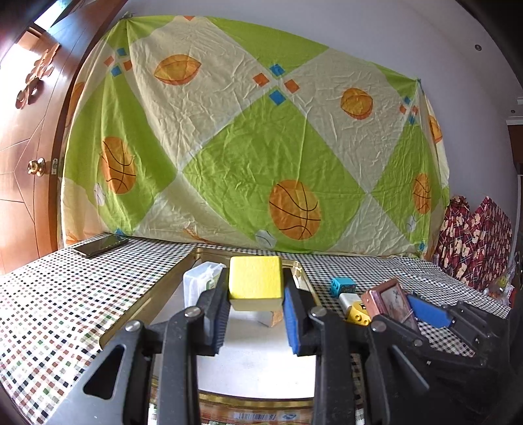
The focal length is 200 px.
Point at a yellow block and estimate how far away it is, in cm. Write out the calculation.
Pixel: (255, 278)
Edge pixels: (255, 255), (255, 312)
Apparent size = 312 - 255 = 57 px
True size: about 3.1 cm
Distance = focal length * true size / apparent size = 200 * 3.1 / 57 = 10.9 cm
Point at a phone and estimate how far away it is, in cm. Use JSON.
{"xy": [100, 245], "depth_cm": 37.9}
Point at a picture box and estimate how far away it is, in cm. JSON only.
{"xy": [390, 302], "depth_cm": 13.2}
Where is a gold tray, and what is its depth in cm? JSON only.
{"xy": [143, 303], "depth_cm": 17.8}
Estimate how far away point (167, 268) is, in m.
0.37
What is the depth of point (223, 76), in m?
0.44
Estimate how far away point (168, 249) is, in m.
0.47
